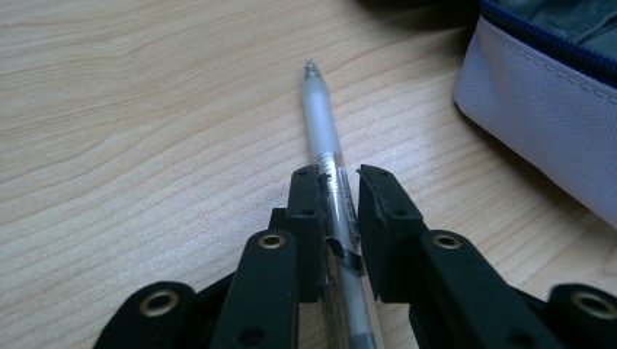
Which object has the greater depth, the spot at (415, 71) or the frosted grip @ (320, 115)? The spot at (415, 71)
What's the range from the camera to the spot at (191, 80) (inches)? Roughly 5.7 in
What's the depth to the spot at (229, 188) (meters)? Roughly 0.118 m
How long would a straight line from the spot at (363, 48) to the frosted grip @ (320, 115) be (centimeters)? Roughly 5.6 cm
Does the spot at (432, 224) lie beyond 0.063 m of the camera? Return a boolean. True
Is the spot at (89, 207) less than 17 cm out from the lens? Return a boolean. True
